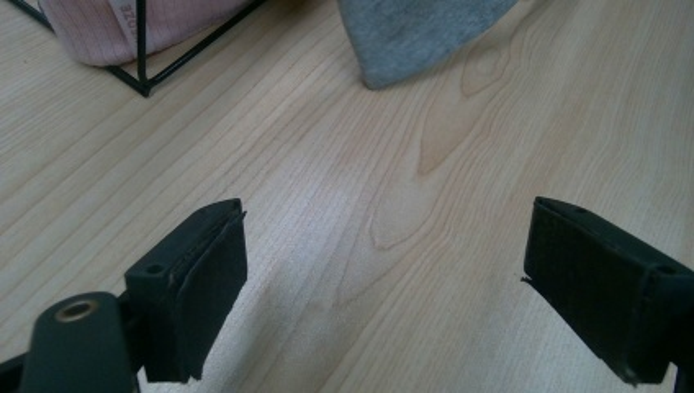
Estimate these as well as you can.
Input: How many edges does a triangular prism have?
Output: A triangular prism has nine edges.
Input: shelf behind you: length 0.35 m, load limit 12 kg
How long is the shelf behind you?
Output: The shelf behind me is 0.35 m long.
Input: How long would a straight line from the spot at <107, 31> to the grey cloth at <408, 36> be?
Output: about 5.3 in
Input: Based on this photo, what's the distance between the point at <58, 215> and the point at <49, 234>?
Output: about 0.3 in
Input: I'd like the distance from the camera to the point at <143, 141>.
Output: about 6.2 in
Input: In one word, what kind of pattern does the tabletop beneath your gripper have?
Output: Woodgrain
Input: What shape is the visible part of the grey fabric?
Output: A tapering, blunt-ended corner
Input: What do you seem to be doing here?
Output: I seem to be handling fabric items on a table, perhaps putting them in a wire basket.
